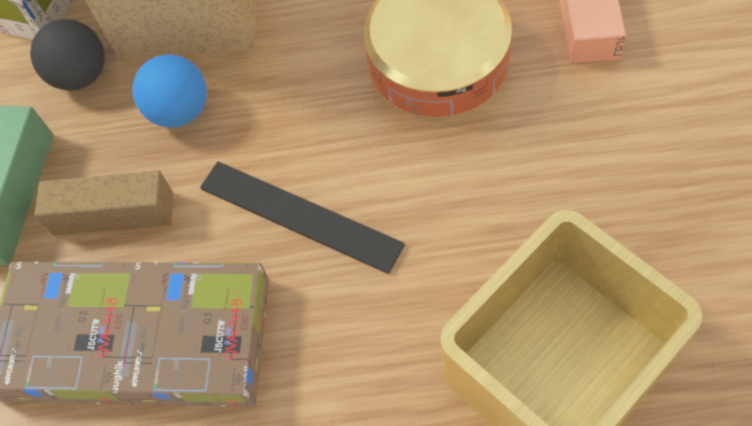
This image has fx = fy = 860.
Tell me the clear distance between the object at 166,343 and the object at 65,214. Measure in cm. 2.6
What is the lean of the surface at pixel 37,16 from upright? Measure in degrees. 0
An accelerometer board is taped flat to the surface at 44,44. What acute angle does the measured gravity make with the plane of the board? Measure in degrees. 66
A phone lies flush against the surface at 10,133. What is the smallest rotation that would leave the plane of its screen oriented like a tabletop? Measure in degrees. 0
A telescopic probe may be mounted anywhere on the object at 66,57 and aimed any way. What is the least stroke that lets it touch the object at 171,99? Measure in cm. 3.1
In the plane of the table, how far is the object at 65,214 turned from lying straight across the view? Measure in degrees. 3
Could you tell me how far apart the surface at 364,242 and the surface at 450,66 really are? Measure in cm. 10.9
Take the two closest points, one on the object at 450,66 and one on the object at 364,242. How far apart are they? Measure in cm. 7.5
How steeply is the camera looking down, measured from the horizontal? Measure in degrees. 62
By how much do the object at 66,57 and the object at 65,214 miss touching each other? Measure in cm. 6.9
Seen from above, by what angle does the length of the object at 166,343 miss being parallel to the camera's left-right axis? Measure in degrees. 2
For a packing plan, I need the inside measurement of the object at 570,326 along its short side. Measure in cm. 7.1
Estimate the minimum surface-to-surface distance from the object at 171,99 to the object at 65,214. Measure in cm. 3.5
